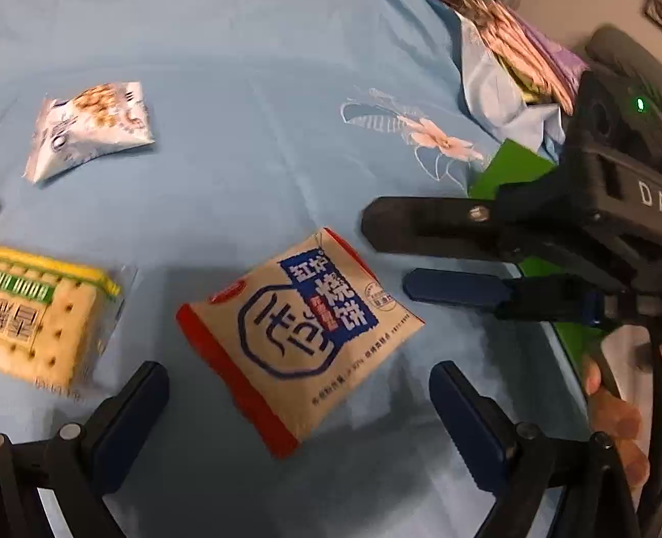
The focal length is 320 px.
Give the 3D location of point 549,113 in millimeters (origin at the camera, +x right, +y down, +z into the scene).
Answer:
(480, -333, 497)

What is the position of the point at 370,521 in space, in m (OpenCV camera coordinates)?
(0.018, 0.096, 0.091)

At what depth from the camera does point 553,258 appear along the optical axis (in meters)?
0.086

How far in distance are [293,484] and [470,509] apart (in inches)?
3.37

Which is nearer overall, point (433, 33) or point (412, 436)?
point (412, 436)

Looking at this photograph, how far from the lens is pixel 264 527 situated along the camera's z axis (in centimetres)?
8.0

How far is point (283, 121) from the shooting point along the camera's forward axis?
24.6 centimetres

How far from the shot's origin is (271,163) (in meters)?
0.202

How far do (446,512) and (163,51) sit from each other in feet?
1.556

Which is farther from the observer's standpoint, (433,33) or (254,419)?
(433,33)

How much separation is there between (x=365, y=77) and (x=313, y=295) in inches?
16.12

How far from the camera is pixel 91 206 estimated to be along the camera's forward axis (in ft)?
0.431

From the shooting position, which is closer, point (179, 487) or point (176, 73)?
point (179, 487)

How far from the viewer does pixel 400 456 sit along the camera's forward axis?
11.2 centimetres

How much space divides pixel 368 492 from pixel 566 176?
12.2 centimetres

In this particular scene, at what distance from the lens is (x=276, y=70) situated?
0.322 metres

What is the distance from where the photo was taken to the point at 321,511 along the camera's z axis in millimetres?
90
